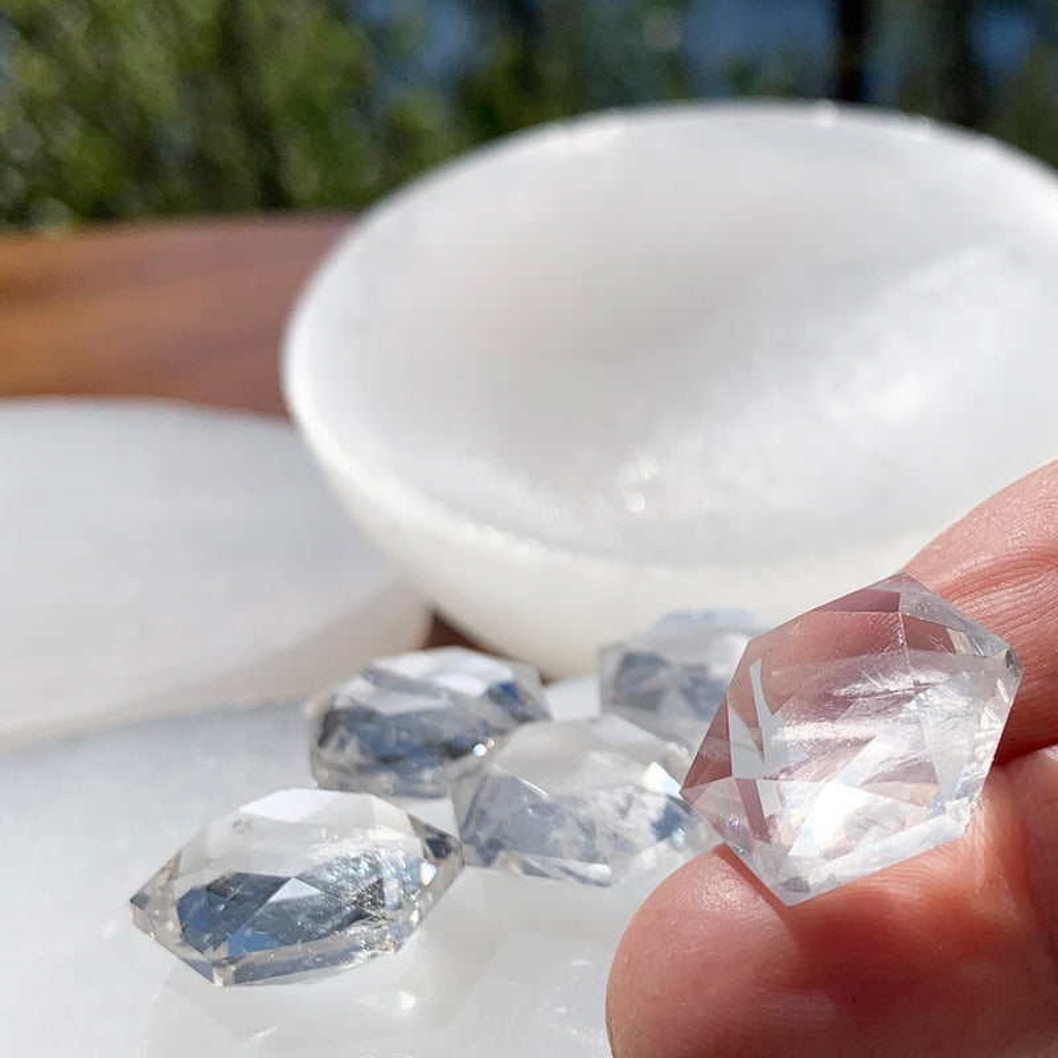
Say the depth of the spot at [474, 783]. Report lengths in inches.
around 6.1 in

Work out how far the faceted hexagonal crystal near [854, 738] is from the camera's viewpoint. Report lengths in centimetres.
around 12.7 cm

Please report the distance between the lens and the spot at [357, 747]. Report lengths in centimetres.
around 16.4 cm

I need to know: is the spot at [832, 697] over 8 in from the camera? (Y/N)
N

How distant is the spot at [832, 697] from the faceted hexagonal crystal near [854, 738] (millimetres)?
around 3 mm

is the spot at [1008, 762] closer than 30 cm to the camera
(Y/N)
Y

